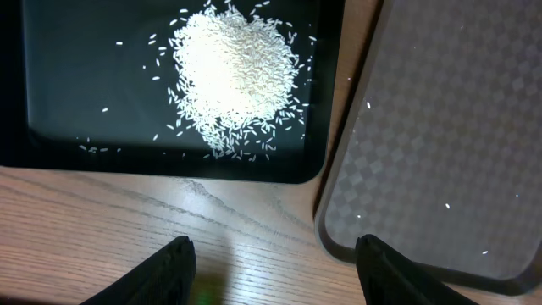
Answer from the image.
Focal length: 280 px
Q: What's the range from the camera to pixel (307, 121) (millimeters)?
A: 267 mm.
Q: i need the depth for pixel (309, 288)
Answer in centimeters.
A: The depth is 30.7 cm.
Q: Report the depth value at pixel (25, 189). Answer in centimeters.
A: The camera is 25.1 cm from pixel (25, 189).
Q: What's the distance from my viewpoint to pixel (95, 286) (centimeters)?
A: Maybe 27.6 cm.
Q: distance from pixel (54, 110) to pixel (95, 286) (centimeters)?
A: Roughly 17.7 cm in a straight line.
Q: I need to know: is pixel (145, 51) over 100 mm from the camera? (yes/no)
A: Yes.
